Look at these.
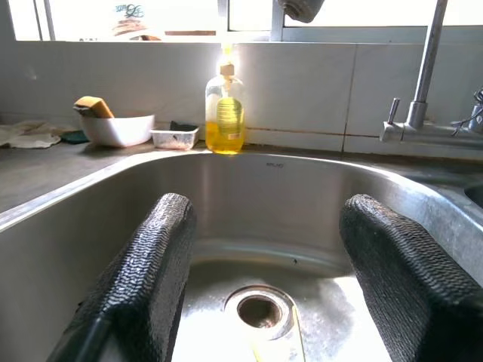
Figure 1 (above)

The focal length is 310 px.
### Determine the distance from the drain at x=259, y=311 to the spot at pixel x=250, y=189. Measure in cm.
20.0 cm.

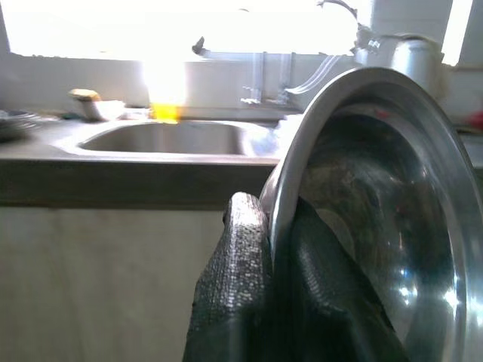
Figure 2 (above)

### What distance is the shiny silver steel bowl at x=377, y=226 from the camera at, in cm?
17.1 cm.

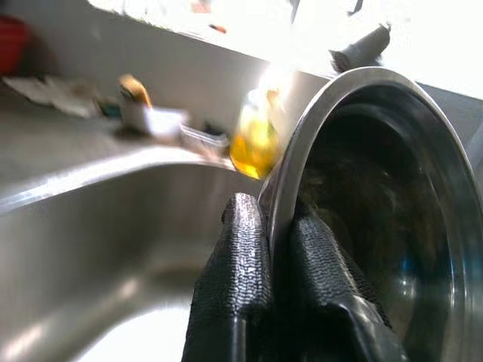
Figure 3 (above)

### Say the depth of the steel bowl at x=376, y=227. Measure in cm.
17.1 cm.

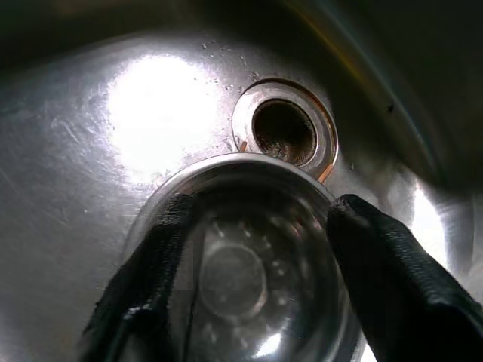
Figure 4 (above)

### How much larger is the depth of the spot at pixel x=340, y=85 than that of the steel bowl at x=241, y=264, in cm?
14.6 cm.

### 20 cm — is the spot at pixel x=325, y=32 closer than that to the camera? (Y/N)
N.

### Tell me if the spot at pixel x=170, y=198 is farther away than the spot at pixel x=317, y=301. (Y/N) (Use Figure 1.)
N.

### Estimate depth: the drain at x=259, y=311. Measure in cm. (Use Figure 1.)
45.8 cm.

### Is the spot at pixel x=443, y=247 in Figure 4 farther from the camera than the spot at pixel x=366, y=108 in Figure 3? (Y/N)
Y.

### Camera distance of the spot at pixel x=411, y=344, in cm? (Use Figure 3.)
15.3 cm.

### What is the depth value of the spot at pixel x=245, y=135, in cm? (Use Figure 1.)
59.2 cm.

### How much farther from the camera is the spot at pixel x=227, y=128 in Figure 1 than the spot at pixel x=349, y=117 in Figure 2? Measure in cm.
38.5 cm.

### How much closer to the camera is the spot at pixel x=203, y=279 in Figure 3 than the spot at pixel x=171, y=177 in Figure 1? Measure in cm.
44.7 cm.

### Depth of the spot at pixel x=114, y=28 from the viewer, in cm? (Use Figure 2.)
100.8 cm.

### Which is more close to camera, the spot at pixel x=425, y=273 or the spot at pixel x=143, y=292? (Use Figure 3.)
The spot at pixel x=425, y=273.

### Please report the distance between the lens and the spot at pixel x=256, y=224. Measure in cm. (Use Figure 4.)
15.0 cm.

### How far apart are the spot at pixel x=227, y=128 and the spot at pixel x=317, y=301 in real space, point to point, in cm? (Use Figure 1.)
31.4 cm.

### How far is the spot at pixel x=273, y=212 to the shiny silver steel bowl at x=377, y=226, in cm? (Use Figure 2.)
11.6 cm.

